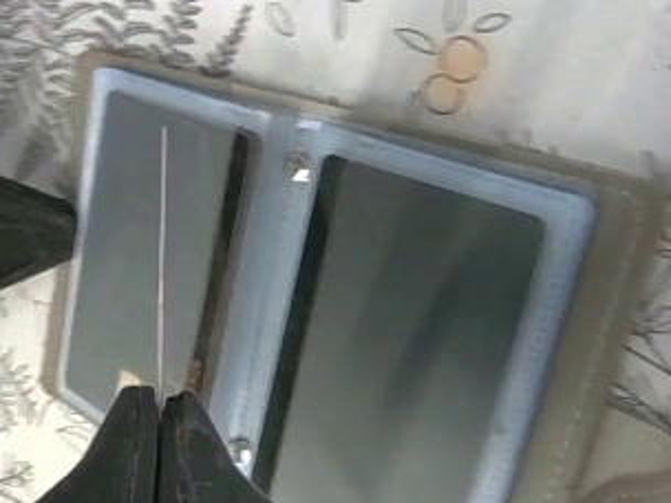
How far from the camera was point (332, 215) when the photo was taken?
0.21 metres

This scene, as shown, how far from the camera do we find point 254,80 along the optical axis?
23.2 cm

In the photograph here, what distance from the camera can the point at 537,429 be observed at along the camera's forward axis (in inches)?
7.57

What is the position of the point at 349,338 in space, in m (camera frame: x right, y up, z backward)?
(0.002, -0.019, -0.206)

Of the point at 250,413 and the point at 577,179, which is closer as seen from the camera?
the point at 577,179

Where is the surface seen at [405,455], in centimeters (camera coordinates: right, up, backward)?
(1.4, -4.2, -20.1)

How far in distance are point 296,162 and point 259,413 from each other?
0.192ft

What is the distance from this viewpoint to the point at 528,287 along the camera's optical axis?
188mm

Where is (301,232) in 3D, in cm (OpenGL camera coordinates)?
(-0.8, 0.4, -21.2)

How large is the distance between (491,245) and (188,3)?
0.10 m

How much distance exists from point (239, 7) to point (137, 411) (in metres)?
0.14

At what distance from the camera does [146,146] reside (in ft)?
0.78

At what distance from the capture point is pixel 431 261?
0.639ft

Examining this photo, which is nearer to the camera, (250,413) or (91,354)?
(250,413)

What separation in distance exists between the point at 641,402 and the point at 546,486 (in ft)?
0.08

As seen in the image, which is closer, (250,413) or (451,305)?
(451,305)

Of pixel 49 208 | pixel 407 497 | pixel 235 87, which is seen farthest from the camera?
pixel 49 208

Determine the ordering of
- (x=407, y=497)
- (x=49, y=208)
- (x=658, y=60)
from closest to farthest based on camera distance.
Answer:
1. (x=658, y=60)
2. (x=407, y=497)
3. (x=49, y=208)

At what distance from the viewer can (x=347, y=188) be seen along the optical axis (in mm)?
205

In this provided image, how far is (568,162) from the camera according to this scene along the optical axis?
0.19 metres

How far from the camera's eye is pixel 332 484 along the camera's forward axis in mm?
211

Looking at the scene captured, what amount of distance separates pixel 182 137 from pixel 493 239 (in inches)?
3.19

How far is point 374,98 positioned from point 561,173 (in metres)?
0.05
